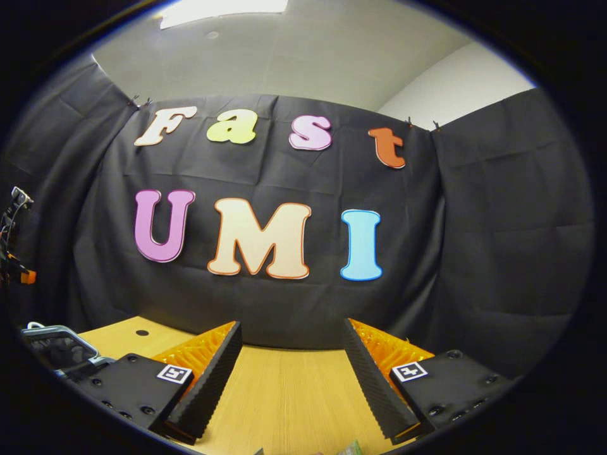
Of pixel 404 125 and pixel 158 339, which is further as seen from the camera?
pixel 404 125

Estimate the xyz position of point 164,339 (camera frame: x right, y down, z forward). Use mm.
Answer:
(-508, 469, 499)

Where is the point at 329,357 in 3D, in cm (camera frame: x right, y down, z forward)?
(10.4, 55.3, 60.8)

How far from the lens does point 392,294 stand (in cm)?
73.7

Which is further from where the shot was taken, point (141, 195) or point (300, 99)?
point (300, 99)

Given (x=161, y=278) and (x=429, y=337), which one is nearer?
(x=161, y=278)

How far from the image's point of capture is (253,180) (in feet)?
2.403

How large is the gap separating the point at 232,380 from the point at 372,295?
1.985 feet

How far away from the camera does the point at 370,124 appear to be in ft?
3.026

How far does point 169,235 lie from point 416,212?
3.451 feet

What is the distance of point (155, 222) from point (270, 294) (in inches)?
21.41

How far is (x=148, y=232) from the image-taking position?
2.006 feet

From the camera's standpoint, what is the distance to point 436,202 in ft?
2.929

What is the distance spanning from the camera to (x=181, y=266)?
0.626 metres

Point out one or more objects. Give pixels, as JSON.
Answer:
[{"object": "suitcase", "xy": [57, 347]}, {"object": "pale ceiling", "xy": [300, 57]}, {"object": "cloth wall", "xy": [490, 253]}]

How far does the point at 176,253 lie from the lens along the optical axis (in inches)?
24.42

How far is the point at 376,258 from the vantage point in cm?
74.9

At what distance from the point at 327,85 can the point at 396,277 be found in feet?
8.000
